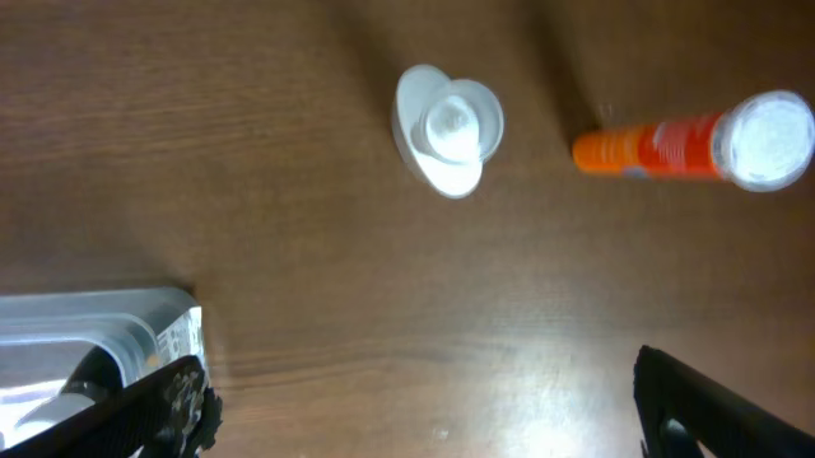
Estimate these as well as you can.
hand lateral shift for the white cap seen at (768, 139):
13.9 centimeters to the right.
forward distance from the jaw tips along the tool axis to the white cap seen at (768, 139):
8.6 centimeters.
Image up/down needed from the gripper axis for the white cap seen at (768, 139):
Up.
